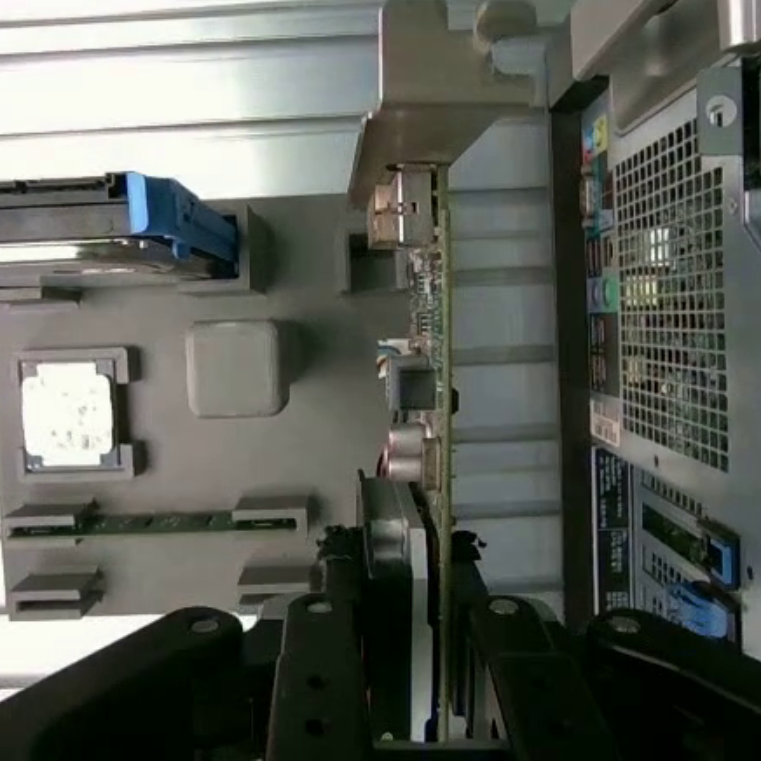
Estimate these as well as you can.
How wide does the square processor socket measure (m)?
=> 0.048 m.
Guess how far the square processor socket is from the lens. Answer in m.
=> 0.331 m.
